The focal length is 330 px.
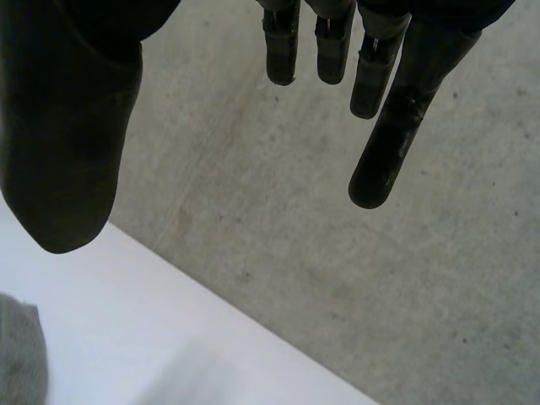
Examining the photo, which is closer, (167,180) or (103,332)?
(103,332)

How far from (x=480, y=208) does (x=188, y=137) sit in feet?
1.955

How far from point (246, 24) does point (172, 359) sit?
0.626 meters

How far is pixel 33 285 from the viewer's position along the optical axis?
0.470m

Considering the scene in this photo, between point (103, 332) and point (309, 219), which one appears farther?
point (309, 219)

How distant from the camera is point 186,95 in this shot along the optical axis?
0.705m

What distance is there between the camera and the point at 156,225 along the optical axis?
74.2 centimetres

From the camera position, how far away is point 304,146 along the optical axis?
2.195 ft

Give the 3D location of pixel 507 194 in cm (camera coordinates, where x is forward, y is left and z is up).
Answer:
(60.9, -44.5, 1.0)

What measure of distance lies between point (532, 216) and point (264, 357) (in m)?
0.559

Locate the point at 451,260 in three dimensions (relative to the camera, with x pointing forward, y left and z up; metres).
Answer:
(0.636, -0.356, -0.117)

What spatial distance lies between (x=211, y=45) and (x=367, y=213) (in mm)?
469

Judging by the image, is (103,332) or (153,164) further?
(153,164)

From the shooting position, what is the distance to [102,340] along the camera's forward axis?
0.451 m

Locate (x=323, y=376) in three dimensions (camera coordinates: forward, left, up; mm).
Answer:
(662, -113, -355)

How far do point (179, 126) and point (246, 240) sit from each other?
0.931ft

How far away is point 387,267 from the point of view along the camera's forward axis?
660mm

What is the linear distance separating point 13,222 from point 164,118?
1.112 ft

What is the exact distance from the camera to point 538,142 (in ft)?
1.949

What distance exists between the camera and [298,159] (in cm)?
67.4

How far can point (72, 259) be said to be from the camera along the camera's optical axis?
1.864 ft
